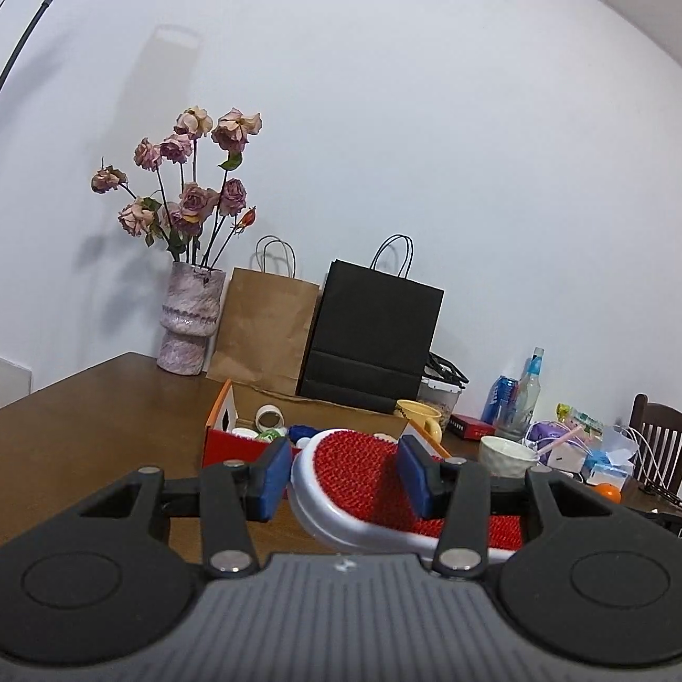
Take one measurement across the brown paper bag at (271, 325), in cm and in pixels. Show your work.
Real size ~ 20.8 cm
Endpoints: (221, 314), (308, 334)
Apparent size = sqrt((308 - 221)**2 + (334 - 314)**2) = 89 px
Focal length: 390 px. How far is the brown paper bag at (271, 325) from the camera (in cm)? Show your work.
Distance = focal length * real size / apparent size = 390 * 20.8 / 89 = 91.1 cm
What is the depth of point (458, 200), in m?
0.929
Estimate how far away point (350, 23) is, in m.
0.823
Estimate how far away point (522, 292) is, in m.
0.981
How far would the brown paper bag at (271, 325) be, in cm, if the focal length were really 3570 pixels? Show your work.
Distance = focal length * real size / apparent size = 3570 * 20.8 / 89 = 834.3 cm
